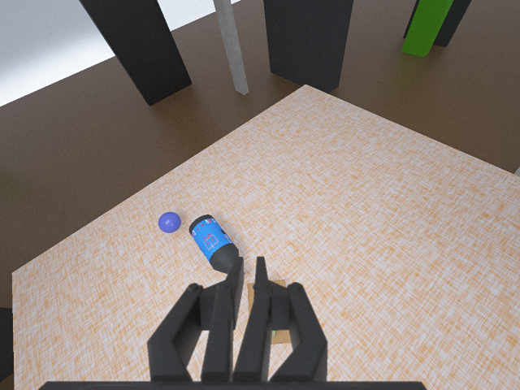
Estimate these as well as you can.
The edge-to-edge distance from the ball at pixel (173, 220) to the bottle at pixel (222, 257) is 0.050 m.
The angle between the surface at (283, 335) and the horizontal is 0 deg.
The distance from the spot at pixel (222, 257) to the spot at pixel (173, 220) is 0.183 m.
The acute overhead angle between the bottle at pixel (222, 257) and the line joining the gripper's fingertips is 51 deg.
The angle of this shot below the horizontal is 56 deg.
